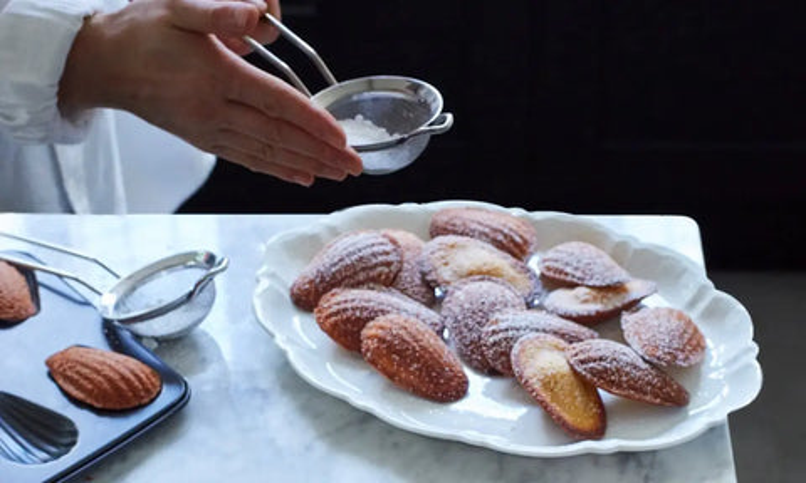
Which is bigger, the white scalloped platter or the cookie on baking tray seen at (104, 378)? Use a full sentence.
When sizing up the cookie on baking tray seen at (104, 378) and the white scalloped platter, the larger one is the white scalloped platter.
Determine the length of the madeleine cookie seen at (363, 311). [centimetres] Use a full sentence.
At full length, the madeleine cookie seen at (363, 311) measures close to 7.5 cm.
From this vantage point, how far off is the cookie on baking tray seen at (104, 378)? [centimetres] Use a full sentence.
Looking through the camera, the cookie on baking tray seen at (104, 378) is about 97.3 cm away.
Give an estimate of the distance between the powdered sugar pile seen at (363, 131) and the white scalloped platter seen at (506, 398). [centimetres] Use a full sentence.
A string stretched from the powdered sugar pile seen at (363, 131) to the white scalloped platter seen at (506, 398) would measure 22.7 cm.
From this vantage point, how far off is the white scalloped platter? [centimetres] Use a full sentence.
Along the camera's viewing axis, the white scalloped platter is 98.4 cm out.
